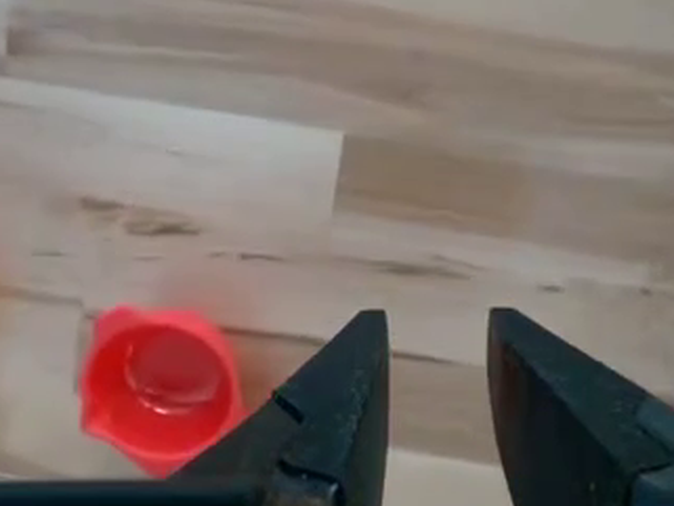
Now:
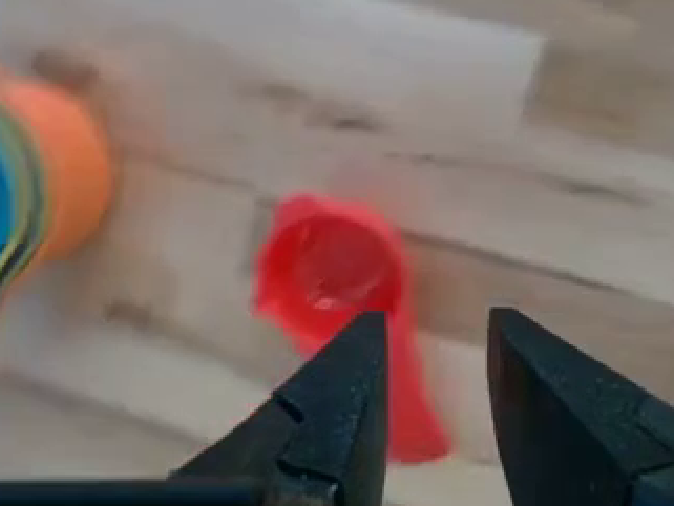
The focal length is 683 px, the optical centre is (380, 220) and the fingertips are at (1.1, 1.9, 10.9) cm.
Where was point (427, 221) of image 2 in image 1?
[255, 316]
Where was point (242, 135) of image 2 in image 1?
[60, 252]
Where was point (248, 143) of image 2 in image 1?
[68, 260]
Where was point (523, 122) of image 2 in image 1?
[335, 212]
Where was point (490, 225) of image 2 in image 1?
[315, 314]
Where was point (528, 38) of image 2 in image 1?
[328, 134]
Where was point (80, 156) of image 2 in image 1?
out of view
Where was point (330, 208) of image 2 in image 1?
[151, 318]
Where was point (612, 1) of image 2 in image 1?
[401, 94]
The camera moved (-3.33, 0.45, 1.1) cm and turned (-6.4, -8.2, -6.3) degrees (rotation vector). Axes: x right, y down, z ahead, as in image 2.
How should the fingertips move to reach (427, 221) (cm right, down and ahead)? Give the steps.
Same point in image 1: (255, 316)
Lens distortion: small
Without the rotation = (255, 316) rotated by (6.4, 8.2, 6.3) degrees = (349, 230)
Disparity in x = 349 - 427 = -78 px
Pixels from centre = 349 - 380 = -31 px
Depth = (focal length · move right - pixels from centre · move ahead) / disparity = (683 · (-3.33) - (-31) · 1.1) / (-78) = (-2274.39 - (-34.1)) / (-78) = -2240.29 / (-78) = 28.7 cm
Right of the camera = (x - centre x) · depth / focal length = (427 - 380) · 28.7 / 683 = 2.0 cm
Down from the camera = (y - centre y) · depth / focal length = (221 - 220) · 28.7 / 683 = 0.0 cm
Offset = (right, down, depth) - fingertips = (2.0, 0.0, 28.7) - (1.1, 1.9, 10.9) = (0.9, -1.9, 17.8) cm
If I closed now, would that point be between the fingertips? no
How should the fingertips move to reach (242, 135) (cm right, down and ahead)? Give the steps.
Same point in image 1: (60, 252)
Lens distortion: small
Without the rotation = (60, 252) rotated by (6.4, 8.2, 6.3) degrees = (174, 148)
Disparity in x = 174 - 242 = -68 px
Pixels from centre = 174 - 380 = -206 px
Depth = (focal length · move right - pixels from centre · move ahead) / disparity = (683 · (-3.33) - (-206) · 1.1) / (-68) = (-2274.39 - (-226.6)) / (-68) = -2047.79 / (-68) = 30.1 cm
Right of the camera = (x - centre x) · depth / focal length = (242 - 380) · 30.1 / 683 = -6.1 cm
Down from the camera = (y - centre y) · depth / focal length = (135 - 220) · 30.1 / 683 = -3.7 cm
Offset = (right, down, depth) - fingertips = (-6.1, -3.7, 30.1) - (1.1, 1.9, 10.9) = (-7.2, -5.6, 19.2) cm
If I closed now, would that point be between the fingertips? no
